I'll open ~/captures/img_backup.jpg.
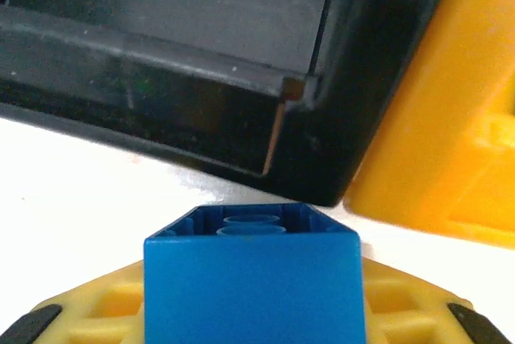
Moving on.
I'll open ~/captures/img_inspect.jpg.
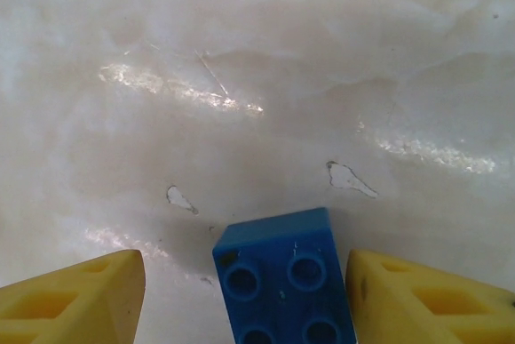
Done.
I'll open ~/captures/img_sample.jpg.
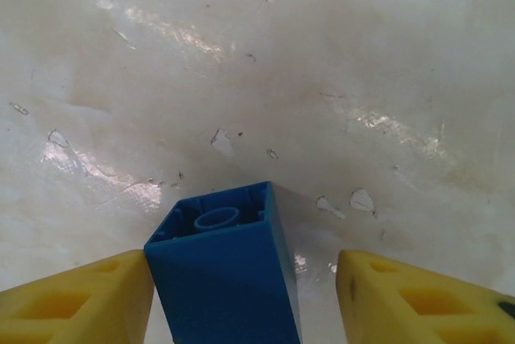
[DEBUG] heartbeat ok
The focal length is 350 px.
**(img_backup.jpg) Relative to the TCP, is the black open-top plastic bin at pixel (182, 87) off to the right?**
No.

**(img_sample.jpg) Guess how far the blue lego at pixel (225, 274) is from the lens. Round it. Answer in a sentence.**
The camera's distance to the blue lego at pixel (225, 274) comes out to 3 inches.

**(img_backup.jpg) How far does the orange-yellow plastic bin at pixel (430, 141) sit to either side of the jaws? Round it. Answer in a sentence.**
Measured sideways from the fingers, the position of the orange-yellow plastic bin at pixel (430, 141) is 1 inch right.

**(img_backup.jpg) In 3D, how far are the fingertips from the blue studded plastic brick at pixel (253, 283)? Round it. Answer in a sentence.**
From the end effector fingertips to the blue studded plastic brick at pixel (253, 283) it is 2 inches.

